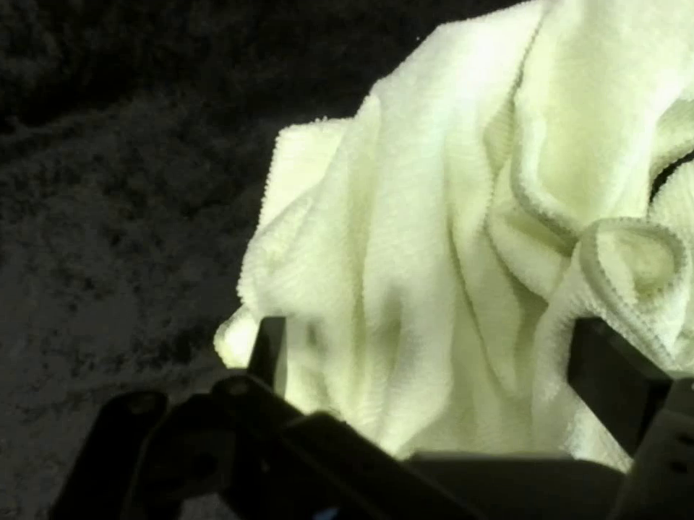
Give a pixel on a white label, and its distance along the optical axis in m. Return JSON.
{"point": null, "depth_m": null}
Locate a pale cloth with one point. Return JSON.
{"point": [415, 216]}
